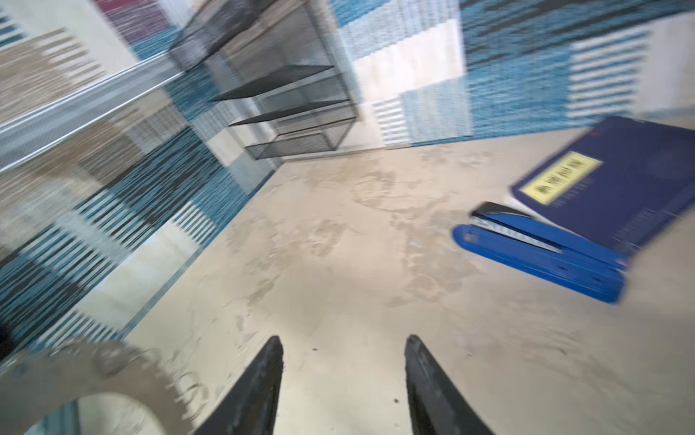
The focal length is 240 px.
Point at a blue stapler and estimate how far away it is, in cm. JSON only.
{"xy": [503, 234], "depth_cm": 28.2}
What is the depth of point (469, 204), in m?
0.36
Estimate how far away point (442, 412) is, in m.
0.06
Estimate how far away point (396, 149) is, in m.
0.57
